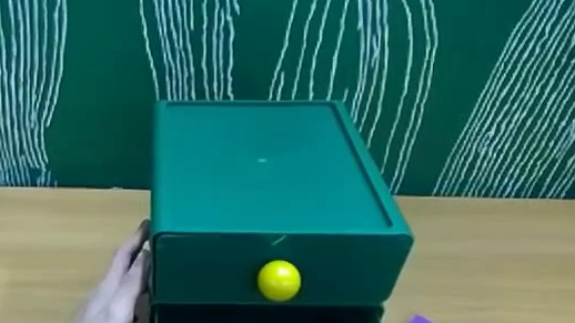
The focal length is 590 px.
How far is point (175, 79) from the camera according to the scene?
763mm

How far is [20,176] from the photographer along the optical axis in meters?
0.81

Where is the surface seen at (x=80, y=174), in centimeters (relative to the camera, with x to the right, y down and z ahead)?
(-29.7, 1.2, 82.7)

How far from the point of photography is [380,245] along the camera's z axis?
457 millimetres

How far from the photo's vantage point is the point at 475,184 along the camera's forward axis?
945 millimetres

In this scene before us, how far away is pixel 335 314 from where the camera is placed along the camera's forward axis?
560 millimetres

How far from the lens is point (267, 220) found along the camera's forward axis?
0.44m

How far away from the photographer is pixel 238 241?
43.2 cm

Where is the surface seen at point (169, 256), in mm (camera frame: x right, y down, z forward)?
(-84, 67, 422)

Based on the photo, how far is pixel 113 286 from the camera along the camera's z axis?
45.3 centimetres

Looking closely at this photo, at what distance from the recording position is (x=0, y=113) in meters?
0.75
